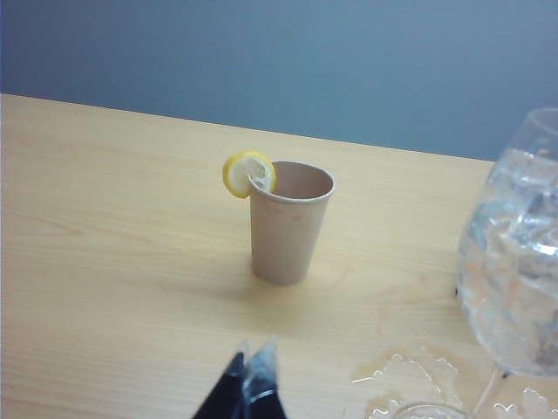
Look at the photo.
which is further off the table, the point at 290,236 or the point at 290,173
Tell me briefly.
The one that's higher is the point at 290,173.
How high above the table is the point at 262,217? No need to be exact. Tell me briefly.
Relative to the table, the height of the point at 262,217 is 7 cm.
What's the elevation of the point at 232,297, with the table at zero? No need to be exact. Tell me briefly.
Measured up from the table, the point at 232,297 is at 0 cm.
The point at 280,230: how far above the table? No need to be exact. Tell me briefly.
Relative to the table, the height of the point at 280,230 is 6 cm.
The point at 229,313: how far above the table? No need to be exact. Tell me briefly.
Relative to the table, the height of the point at 229,313 is 0 cm.
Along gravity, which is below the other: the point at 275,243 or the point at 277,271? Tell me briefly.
The one that's lower is the point at 277,271.
